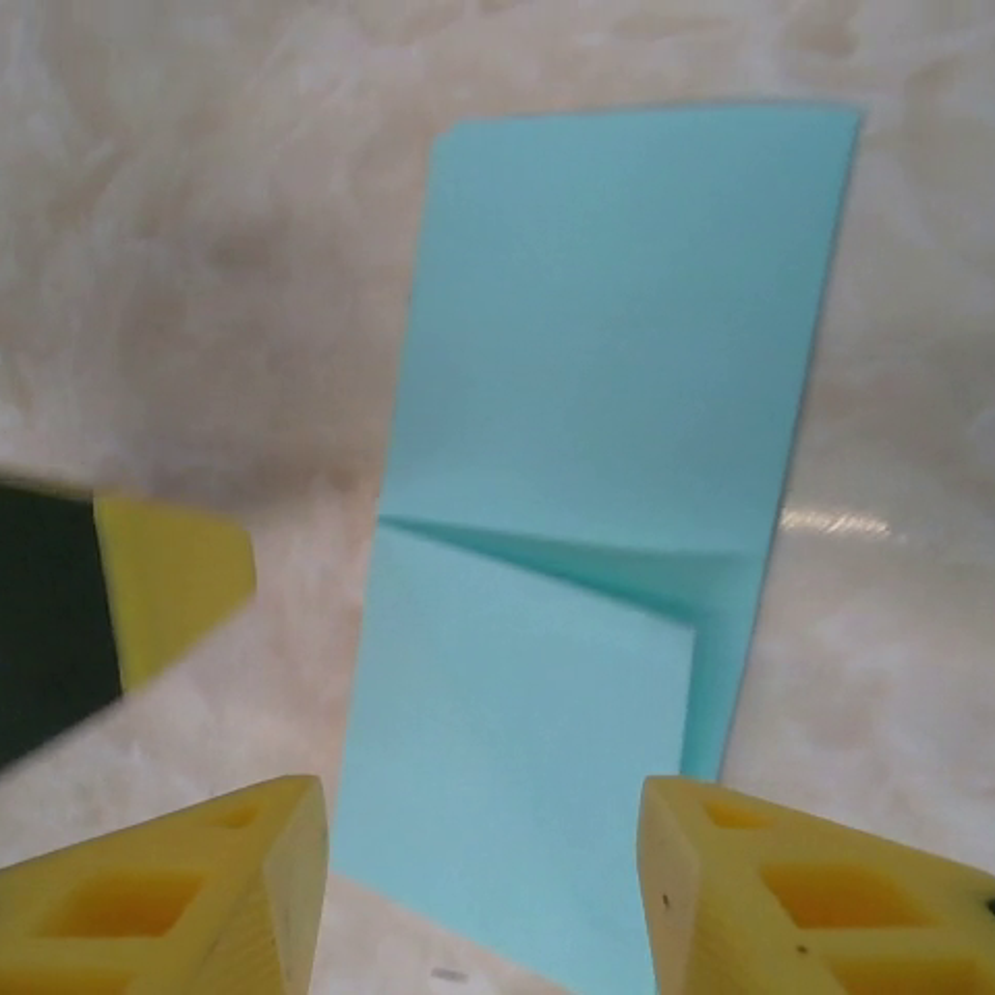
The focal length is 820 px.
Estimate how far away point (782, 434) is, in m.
0.158
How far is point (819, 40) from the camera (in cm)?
15.4
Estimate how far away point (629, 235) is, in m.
0.173
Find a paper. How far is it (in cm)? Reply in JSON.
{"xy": [614, 396], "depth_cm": 17.5}
